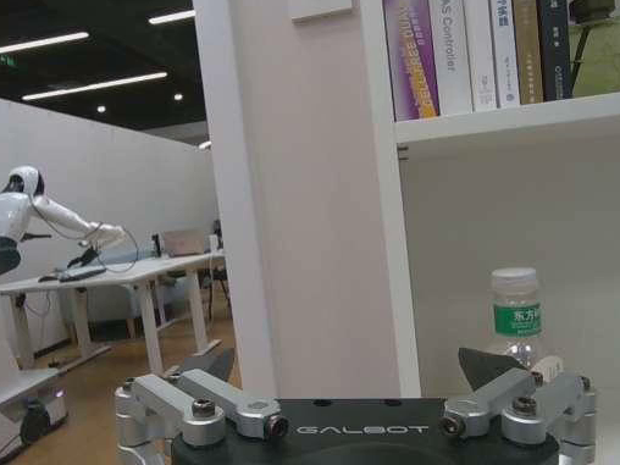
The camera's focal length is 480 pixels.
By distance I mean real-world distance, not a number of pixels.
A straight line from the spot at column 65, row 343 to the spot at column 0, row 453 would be 2.24m long.
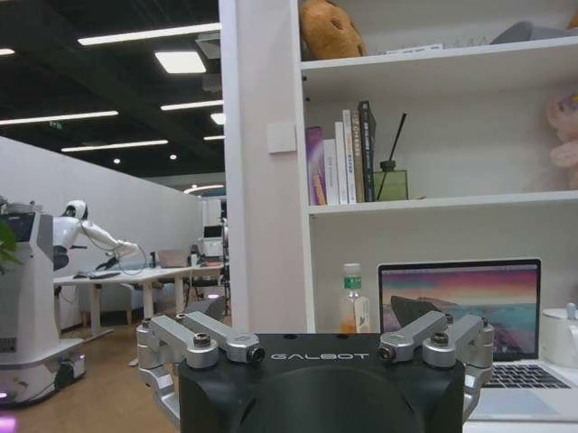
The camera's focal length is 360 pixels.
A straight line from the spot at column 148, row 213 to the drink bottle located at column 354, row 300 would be 5.70m long.
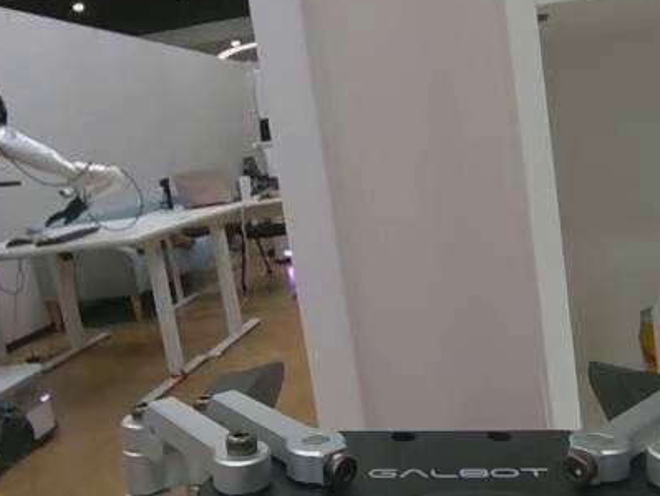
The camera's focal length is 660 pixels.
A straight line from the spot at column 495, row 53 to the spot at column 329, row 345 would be 0.35m long.
